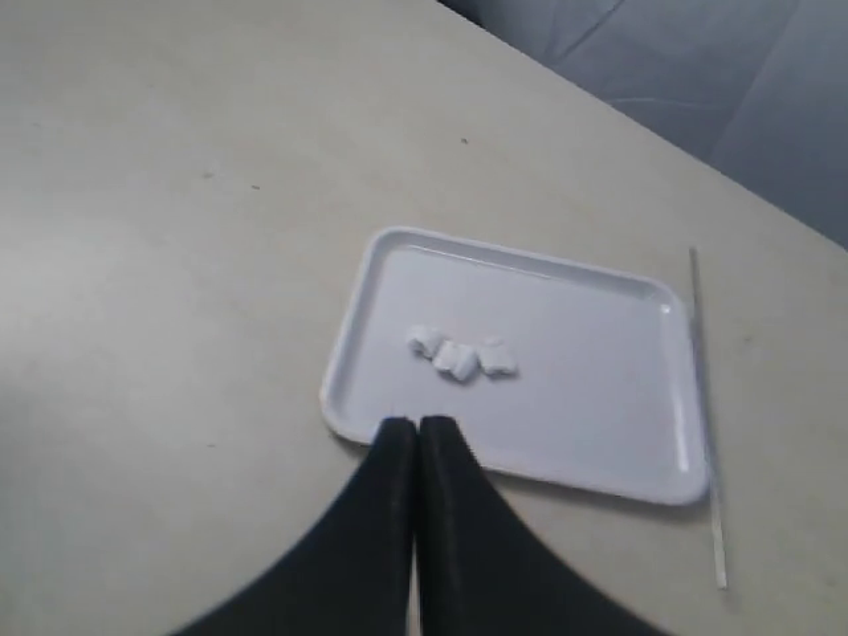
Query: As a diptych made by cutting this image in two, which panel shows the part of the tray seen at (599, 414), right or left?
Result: Right.
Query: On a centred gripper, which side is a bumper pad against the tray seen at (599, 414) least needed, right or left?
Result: Left.
